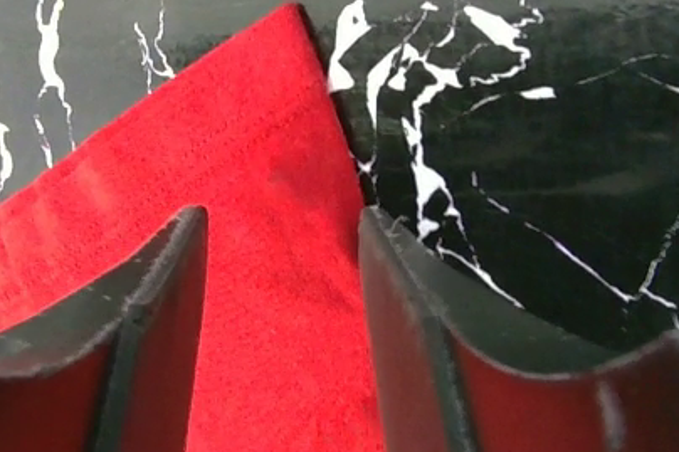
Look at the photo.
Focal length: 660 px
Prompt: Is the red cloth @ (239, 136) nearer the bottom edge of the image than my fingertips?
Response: no

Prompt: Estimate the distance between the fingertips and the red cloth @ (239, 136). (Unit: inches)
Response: 1.2 inches

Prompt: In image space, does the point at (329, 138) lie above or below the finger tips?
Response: above

